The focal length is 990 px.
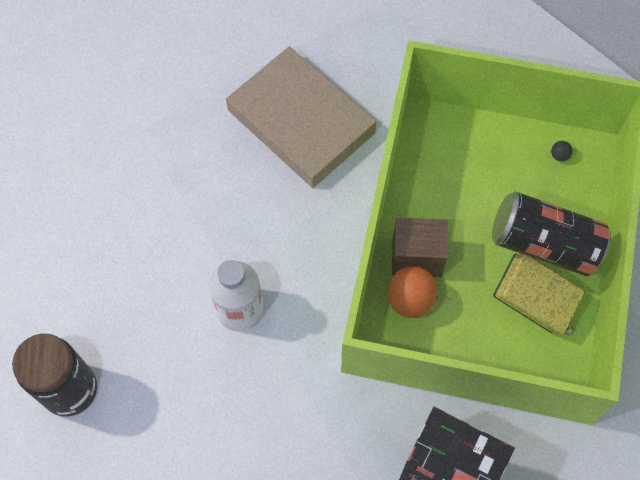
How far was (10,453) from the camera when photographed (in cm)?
116.0

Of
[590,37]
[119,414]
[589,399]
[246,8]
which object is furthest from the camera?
[590,37]

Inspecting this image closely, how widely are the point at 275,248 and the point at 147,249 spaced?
0.162 metres

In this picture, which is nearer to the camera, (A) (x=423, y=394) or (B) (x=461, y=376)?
(B) (x=461, y=376)

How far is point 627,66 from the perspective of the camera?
82.07 inches

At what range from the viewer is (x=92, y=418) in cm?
117.5

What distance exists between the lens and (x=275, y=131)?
128.2 cm

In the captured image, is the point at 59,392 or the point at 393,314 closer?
the point at 59,392

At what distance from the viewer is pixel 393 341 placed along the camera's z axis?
1204mm

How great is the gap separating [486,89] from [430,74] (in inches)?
2.95

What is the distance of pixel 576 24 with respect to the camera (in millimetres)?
2126

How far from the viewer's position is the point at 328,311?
4.010 ft

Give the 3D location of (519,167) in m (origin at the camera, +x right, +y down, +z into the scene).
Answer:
(0.260, -0.094, 1.291)

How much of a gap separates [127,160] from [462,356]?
19.79 inches

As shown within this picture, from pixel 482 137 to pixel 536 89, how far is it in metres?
0.098

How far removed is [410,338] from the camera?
1.205m

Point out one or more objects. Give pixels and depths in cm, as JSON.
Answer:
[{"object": "box", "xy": [301, 116], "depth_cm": 129.0}, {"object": "jar", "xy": [54, 374], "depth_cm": 106.4}]

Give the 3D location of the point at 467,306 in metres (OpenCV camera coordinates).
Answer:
(0.181, 0.082, 1.220)
